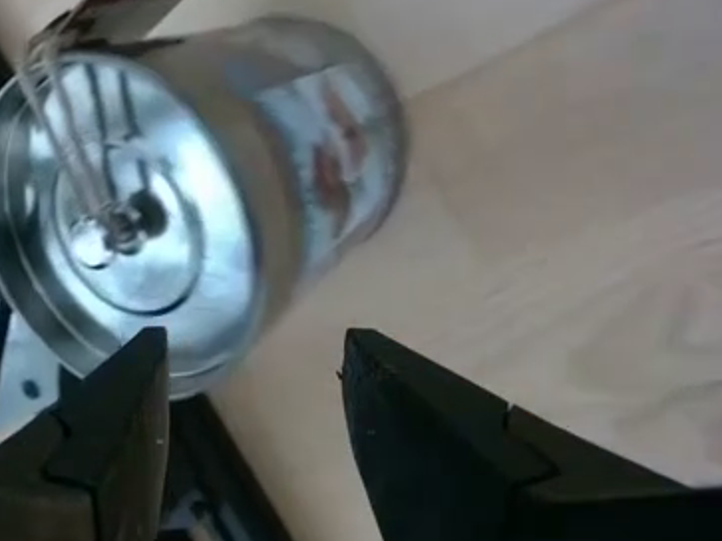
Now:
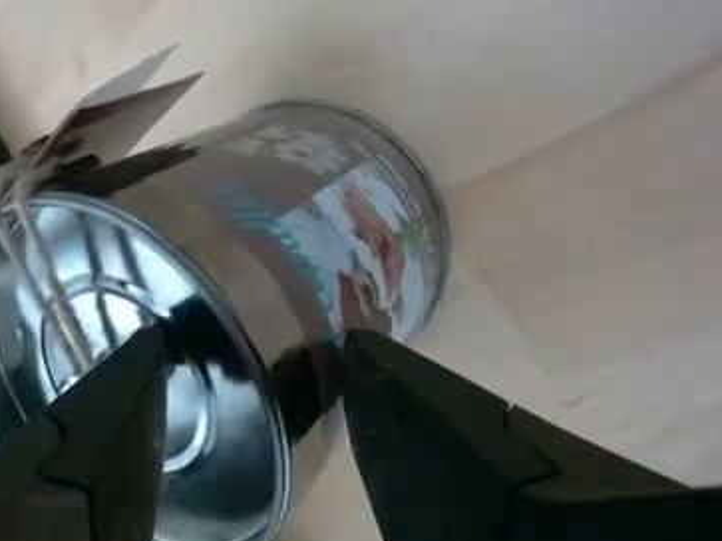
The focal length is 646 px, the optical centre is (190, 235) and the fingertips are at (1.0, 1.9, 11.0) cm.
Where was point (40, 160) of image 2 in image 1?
[63, 30]
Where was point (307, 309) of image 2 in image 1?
[284, 164]
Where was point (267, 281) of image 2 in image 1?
[255, 137]
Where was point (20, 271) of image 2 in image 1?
[42, 122]
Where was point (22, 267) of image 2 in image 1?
[44, 118]
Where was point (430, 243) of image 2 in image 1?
[391, 142]
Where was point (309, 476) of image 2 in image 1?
[277, 312]
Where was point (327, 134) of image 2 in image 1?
[310, 38]
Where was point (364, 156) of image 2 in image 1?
[340, 59]
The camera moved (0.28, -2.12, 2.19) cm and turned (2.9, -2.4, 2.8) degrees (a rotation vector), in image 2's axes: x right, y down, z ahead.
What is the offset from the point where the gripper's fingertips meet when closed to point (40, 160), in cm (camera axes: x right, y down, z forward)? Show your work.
Same point in image 1: (63, 30)
Lens distortion: small
Corrected for the turn = (63, 30) rotated by (-2.9, 2.4, -2.8) degrees = (84, 72)
Parallax in y = 72 - 160 = -88 px
Pixels from centre = 72 - 235 = -163 px
Depth = (focal length · move down - pixels from centre · move ahead) / parallax = (646 · (-2.12) - (-163) · 2.19) / (-88) = (-1369.52 - (-356.97)) / (-88) = -1012.55 / (-88) = 11.5 cm
Right of the camera = (x - centre x) · depth / focal length = (40 - 190) · 11.5 / 646 = -2.7 cm
Down from the camera = (y - centre y) · depth / focal length = (160 - 235) · 11.5 / 646 = -1.3 cm
Offset = (right, down, depth) - fingertips = (-2.7, -1.3, 11.5) - (1.0, 1.9, 11.0) = (-3.7, -3.2, 0.5) cm
Between the fingers? no
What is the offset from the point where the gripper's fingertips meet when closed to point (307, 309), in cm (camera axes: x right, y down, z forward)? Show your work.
Same point in image 1: (284, 164)
Lens distortion: small
Corrected for the turn = (284, 164) rotated by (-2.9, 2.4, -2.8) degrees = (309, 191)
Parallax in y = 191 - 309 = -118 px
Pixels from centre = 191 - 235 = -44 px
Depth = (focal length · move down - pixels from centre · move ahead) / parallax = (646 · (-2.12) - (-44) · 2.19) / (-118) = (-1369.52 - (-96.36)) / (-118) = -1273.16 / (-118) = 10.8 cm
Right of the camera = (x - centre x) · depth / focal length = (307 - 190) · 10.8 / 646 = 2.0 cm
Down from the camera = (y - centre y) · depth / focal length = (309 - 235) · 10.8 / 646 = 1.2 cm
Offset = (right, down, depth) - fingertips = (2.0, 1.2, 10.8) - (1.0, 1.9, 11.0) = (1.0, -0.7, -0.2) cm
Between the fingers? yes
